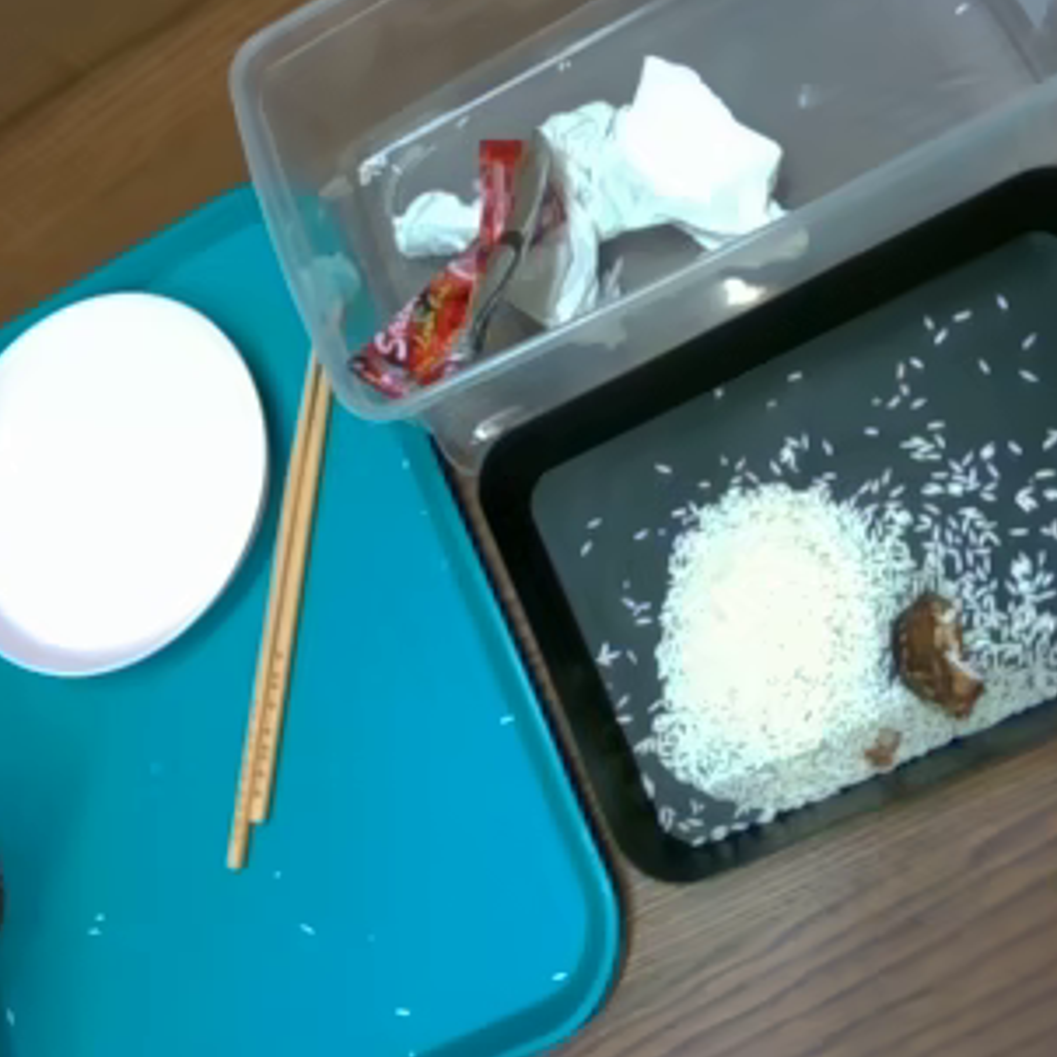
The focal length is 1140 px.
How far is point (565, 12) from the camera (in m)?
0.539
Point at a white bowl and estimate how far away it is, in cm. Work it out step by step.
Position in the image: (110, 446)
Endpoints: (99, 299), (99, 670)
Apparent size = 670 - 299 = 371 px
Actual size ≈ 18.6 cm
Depth = focal length × actual size / apparent size = 1140 × 18.6 / 371 = 57.2 cm
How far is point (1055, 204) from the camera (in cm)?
44.4
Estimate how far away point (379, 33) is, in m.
0.502
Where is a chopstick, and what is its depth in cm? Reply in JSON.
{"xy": [299, 505], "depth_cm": 52.7}
